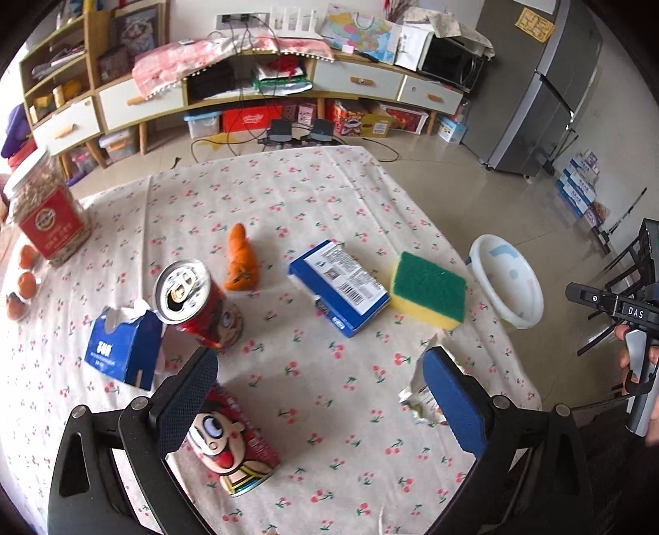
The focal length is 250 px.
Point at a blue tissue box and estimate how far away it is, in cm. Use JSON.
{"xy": [123, 350], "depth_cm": 14.7}
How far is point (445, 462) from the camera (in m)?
0.177
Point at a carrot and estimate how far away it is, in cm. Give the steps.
Location: (241, 263)
Opposite edges: (228, 256), (257, 259)
Apparent size = sqrt((257 - 228)^2 + (259 - 256)^2) = 29 px
Physical size: about 3.0 cm
Depth = focal length * physical size / apparent size = 250 * 3.0 / 29 = 25.9 cm
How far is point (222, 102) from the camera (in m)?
0.812
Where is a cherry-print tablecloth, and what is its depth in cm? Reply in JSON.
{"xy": [309, 197], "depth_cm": 33.1}
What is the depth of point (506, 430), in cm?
4.9
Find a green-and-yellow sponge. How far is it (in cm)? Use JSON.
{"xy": [428, 288], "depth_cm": 24.8}
